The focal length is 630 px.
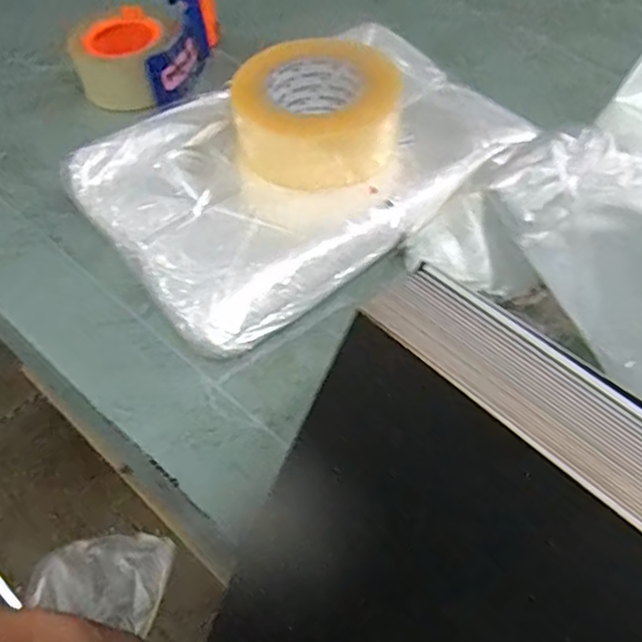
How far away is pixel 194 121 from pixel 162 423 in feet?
0.88

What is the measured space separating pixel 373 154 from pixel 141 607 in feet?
1.29

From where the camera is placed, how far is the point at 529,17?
0.72 meters

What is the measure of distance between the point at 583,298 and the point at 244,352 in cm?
22.0

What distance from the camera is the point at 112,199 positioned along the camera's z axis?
19.43 inches

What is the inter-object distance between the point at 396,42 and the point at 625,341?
391 millimetres

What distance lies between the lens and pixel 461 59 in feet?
2.17

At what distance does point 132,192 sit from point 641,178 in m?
0.36

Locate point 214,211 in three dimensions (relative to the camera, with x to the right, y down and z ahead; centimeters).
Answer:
(-8.1, -8.3, 47.8)

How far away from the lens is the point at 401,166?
1.673 feet

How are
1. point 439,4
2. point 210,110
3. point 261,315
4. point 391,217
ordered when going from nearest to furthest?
point 261,315
point 391,217
point 210,110
point 439,4

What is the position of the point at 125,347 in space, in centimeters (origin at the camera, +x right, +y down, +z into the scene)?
(-14.1, 1.9, 45.2)

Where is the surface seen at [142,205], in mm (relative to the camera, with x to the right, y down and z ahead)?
(-139, -90, 488)

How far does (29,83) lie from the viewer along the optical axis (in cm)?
70.4

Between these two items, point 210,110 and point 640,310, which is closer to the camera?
point 640,310

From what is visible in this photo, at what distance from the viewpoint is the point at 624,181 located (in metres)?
0.36

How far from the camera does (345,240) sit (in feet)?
1.55

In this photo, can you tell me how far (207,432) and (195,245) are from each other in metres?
0.14

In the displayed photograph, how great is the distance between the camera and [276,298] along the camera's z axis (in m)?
0.44

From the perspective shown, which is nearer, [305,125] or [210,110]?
[305,125]

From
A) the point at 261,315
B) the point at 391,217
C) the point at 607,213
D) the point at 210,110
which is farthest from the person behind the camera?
the point at 210,110

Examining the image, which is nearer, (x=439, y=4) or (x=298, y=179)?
(x=298, y=179)

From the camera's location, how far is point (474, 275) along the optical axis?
0.45 metres
